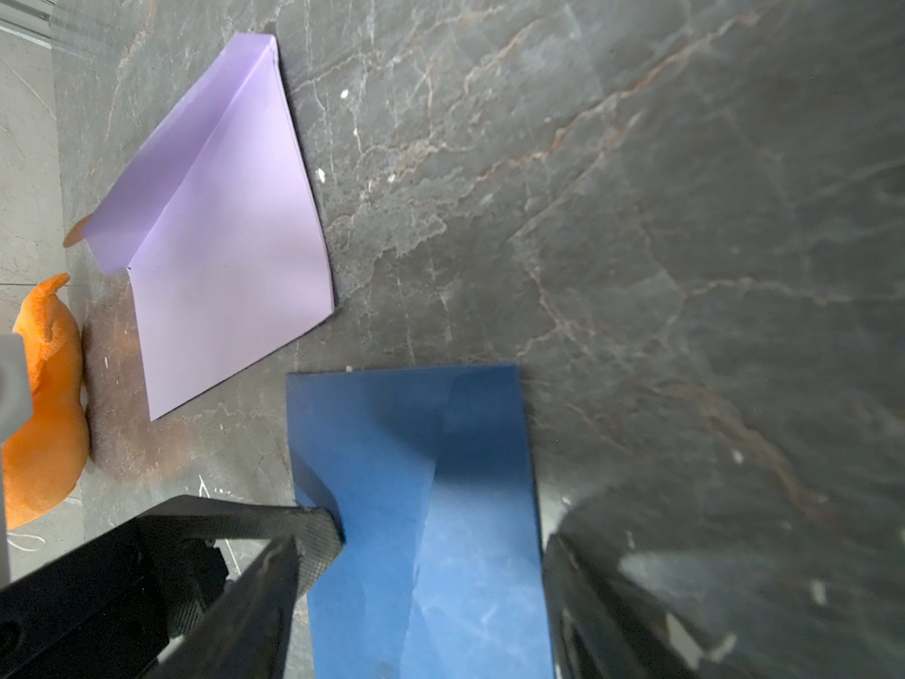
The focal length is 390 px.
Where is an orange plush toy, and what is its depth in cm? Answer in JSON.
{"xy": [47, 448], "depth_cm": 35.4}
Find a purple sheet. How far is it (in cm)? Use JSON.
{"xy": [205, 220], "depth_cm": 20.3}
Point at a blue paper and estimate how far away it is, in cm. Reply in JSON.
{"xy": [407, 442], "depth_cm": 12.1}
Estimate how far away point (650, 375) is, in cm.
8.1
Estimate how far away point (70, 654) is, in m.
0.11
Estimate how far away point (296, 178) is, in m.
0.15
